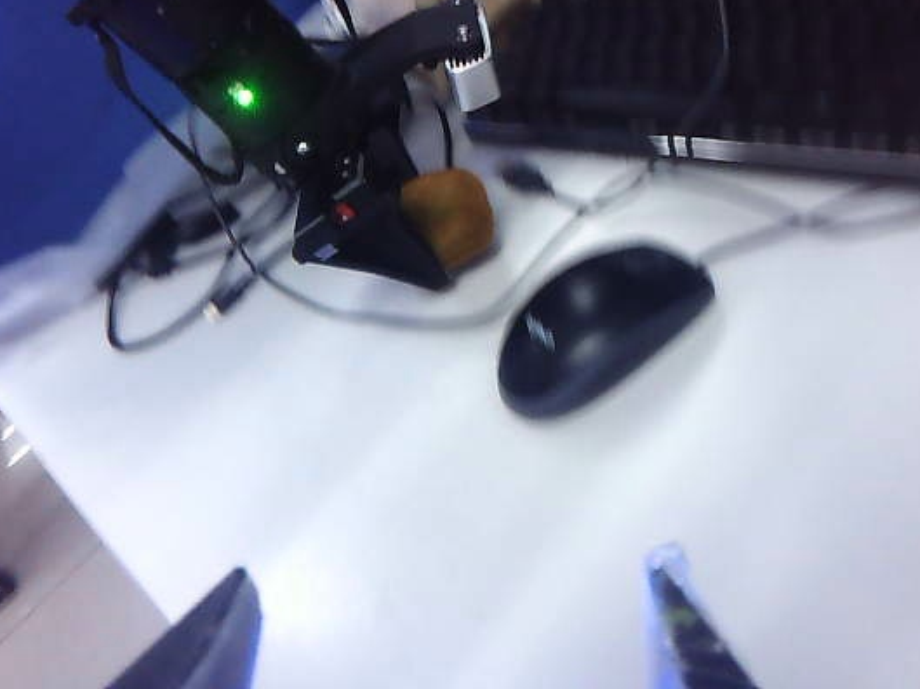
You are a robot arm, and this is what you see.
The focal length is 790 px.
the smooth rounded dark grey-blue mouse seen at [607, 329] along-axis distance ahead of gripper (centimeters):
21.4
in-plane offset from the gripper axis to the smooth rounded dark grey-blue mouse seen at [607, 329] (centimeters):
4.0 right; 11.8 down
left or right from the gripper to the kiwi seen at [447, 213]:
left
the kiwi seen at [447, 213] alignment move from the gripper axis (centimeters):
3.8 left; 10.8 down
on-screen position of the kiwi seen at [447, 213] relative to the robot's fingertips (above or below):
above
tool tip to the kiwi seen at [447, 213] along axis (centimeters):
30.3
